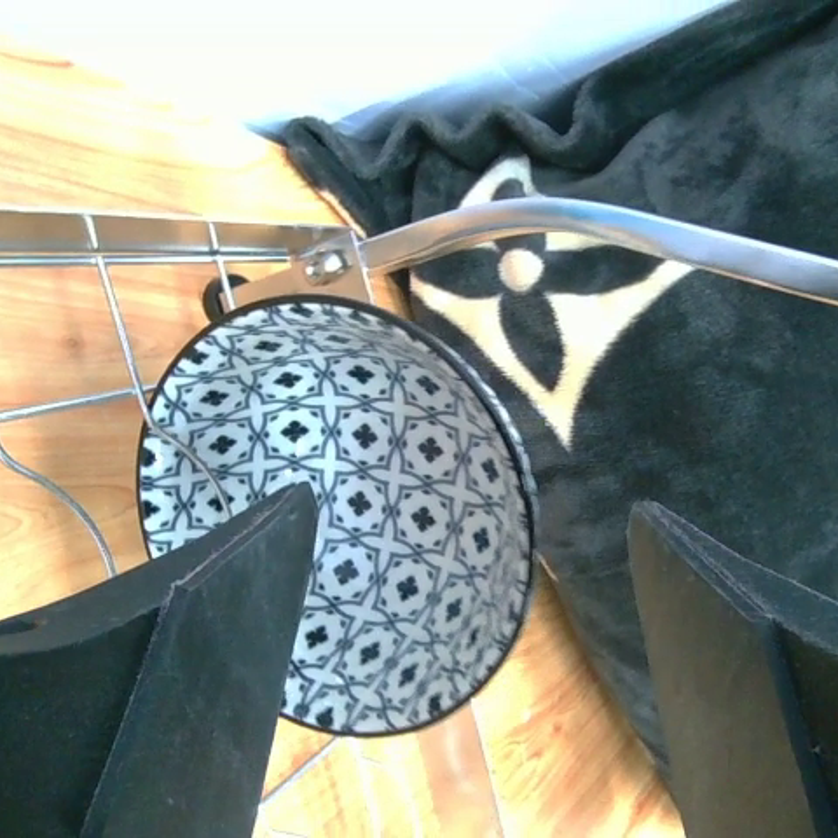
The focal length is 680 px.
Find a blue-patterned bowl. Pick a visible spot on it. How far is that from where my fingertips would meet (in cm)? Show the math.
Where the fingertips would meet: at (468, 510), depth ~ 14.9 cm
Blue-patterned bowl: at (327, 391), depth ~ 18.5 cm
Forward = object depth - fingertip depth = 18.5 - 14.9 = 3.6 cm
Right of the fingertips ~ -3.8 cm
Down from the fingertips ~ -2.7 cm
Distance = sqrt(forward**2 + right**2 + down**2) = sqrt(3.6**2 + (-3.8)**2 + (-2.7)**2) = 5.9 cm
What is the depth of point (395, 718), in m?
0.176
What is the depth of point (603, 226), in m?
0.185
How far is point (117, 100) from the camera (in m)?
0.240
